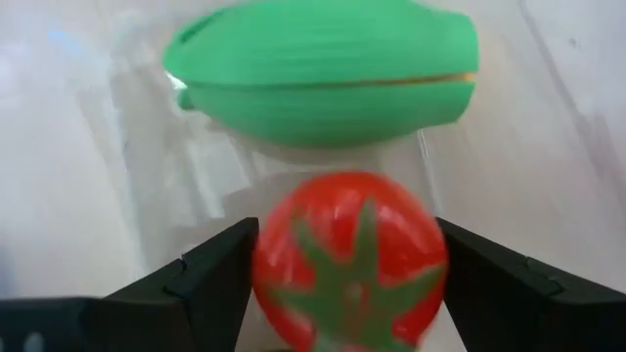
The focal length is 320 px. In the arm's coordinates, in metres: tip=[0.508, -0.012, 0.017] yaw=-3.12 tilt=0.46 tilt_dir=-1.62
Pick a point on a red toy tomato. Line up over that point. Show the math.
Red toy tomato: at (350, 259)
Where the gripper would land: (344, 234)
Error right in the image ≈ -0.003 m
Error up in the image ≈ -0.003 m
Image right, in the arm's axes = (cos(yaw), sin(yaw)) = (cos(-3.12), sin(-3.12)) = (-1.000, -0.022)
Image up, in the arm's axes = (-sin(yaw), cos(yaw)) = (0.022, -1.000)
Move = error right × image right + error up × image up = -0.003 × (-1.000, -0.022) + (-0.003) × (0.022, -1.000) = (0.003, 0.003) m
New position = tip + move = (0.508, -0.012) + (0.003, 0.003) = (0.511, -0.009) m
Distance to move = √(0.003² + 0.003²) = 0.004 m
Lined up before moving (within 0.02 m)? 0.004 < 0.02, so yes
